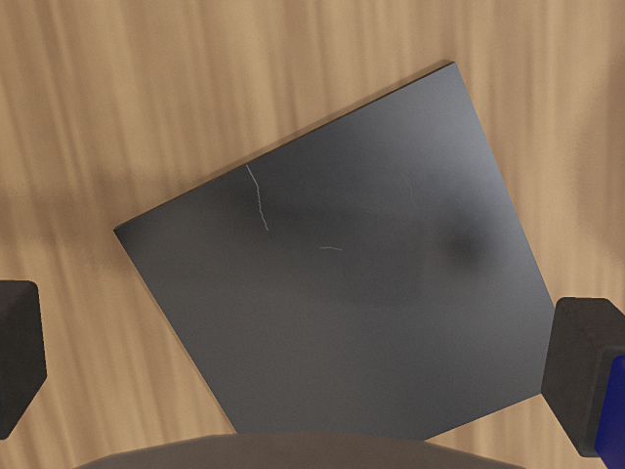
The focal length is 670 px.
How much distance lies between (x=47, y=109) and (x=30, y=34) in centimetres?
1.7

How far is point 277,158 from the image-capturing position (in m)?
0.161

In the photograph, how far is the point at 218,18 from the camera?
0.152m

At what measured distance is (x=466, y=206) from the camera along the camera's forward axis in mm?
166

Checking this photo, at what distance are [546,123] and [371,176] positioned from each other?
0.143ft

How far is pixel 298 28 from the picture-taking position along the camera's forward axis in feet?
0.505

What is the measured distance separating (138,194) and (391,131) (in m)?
0.064

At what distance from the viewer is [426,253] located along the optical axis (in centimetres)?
17.0

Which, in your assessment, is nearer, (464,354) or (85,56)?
(85,56)

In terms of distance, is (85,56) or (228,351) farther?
(228,351)

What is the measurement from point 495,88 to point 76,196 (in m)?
0.105

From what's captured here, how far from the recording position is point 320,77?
0.158m

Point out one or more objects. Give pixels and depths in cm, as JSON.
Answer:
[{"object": "tile", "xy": [356, 275], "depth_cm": 17.1}]

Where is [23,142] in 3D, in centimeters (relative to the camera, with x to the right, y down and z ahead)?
(-7.0, -2.2, 16.0)

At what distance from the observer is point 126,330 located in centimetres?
17.7

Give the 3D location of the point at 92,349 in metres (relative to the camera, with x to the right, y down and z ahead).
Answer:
(-0.060, 0.031, 0.179)

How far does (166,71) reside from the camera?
0.156 metres
